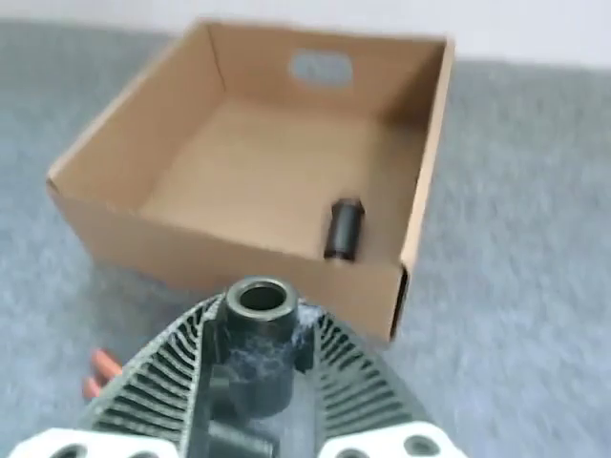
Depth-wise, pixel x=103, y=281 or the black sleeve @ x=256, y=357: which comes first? the black sleeve @ x=256, y=357
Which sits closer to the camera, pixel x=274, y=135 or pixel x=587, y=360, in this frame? pixel x=587, y=360
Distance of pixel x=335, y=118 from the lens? 35.1 cm
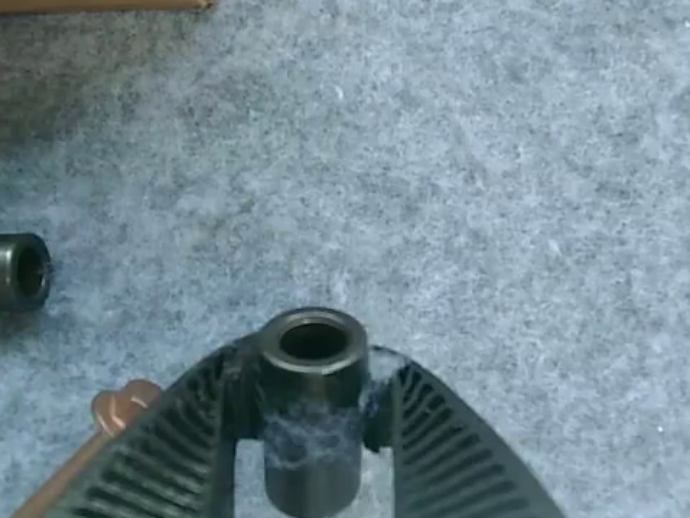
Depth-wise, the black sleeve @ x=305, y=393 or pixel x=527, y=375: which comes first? the black sleeve @ x=305, y=393
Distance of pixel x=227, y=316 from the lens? 15.6 cm
